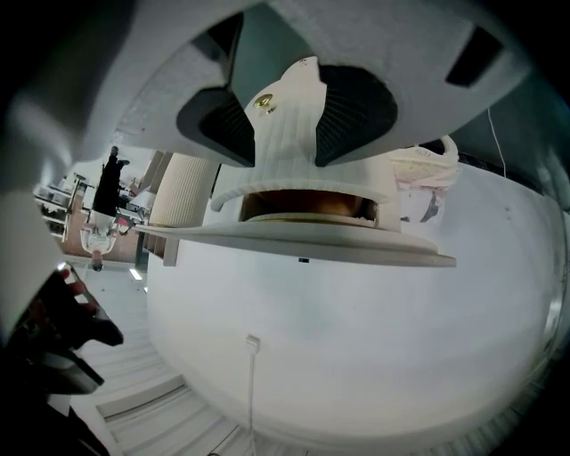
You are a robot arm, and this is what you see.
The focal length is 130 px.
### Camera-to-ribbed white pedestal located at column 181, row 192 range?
Somewhere near 55.0 cm.

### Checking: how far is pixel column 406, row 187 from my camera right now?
40.5 cm from the camera.

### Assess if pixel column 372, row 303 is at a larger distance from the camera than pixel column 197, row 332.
no

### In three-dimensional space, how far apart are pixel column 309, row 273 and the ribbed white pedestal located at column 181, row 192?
Roughly 75.0 cm.

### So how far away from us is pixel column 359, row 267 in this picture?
Roughly 57.2 cm from the viewpoint.

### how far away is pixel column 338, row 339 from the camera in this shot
Depth: 53.0 cm.

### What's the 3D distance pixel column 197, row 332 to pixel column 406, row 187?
Roughly 168.9 cm.

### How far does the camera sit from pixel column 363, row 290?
Maybe 54.3 cm.

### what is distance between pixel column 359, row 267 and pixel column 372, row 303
It comes to 18.4 cm.

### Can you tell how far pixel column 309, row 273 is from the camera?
Close to 65.2 cm.

